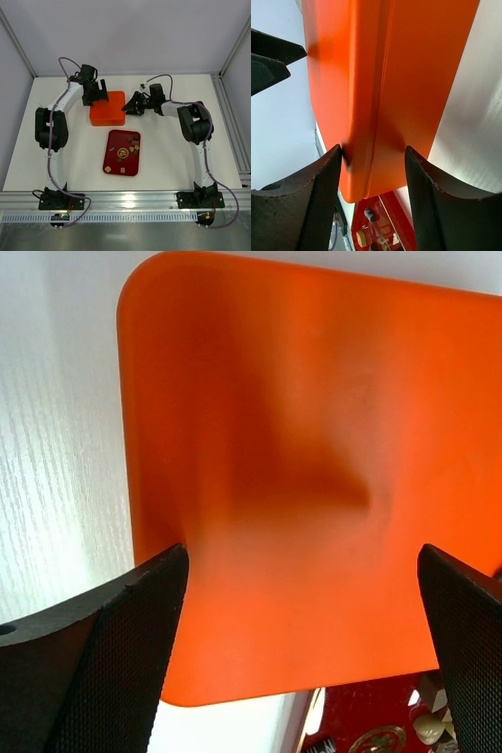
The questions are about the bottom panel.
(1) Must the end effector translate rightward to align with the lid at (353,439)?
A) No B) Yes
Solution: B
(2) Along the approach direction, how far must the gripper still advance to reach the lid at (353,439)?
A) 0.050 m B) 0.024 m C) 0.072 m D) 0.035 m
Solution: D
